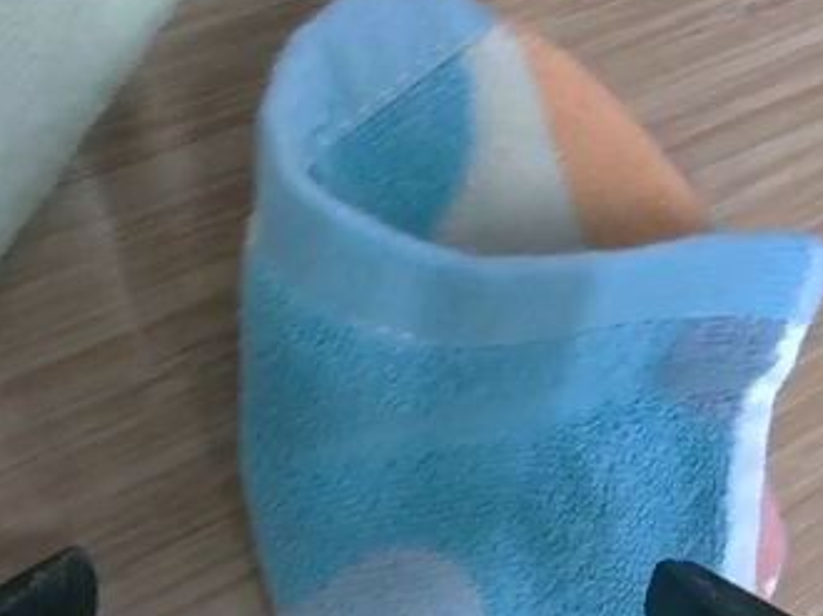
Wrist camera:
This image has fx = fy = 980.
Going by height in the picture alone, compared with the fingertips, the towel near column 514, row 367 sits higher.
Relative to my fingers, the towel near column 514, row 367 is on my right.
